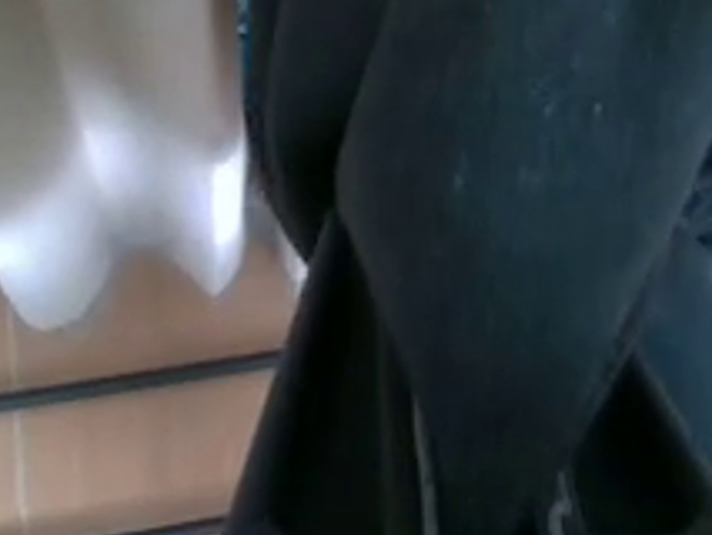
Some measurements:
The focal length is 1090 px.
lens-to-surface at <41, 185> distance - 91 cm
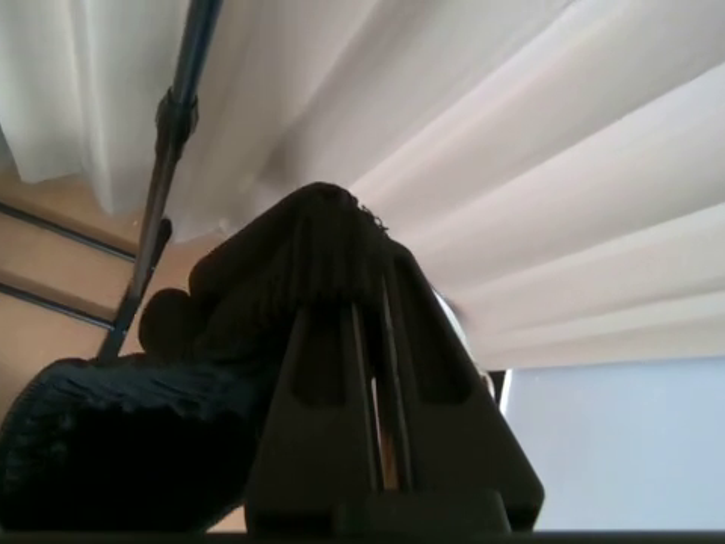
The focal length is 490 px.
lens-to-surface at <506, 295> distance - 100 cm
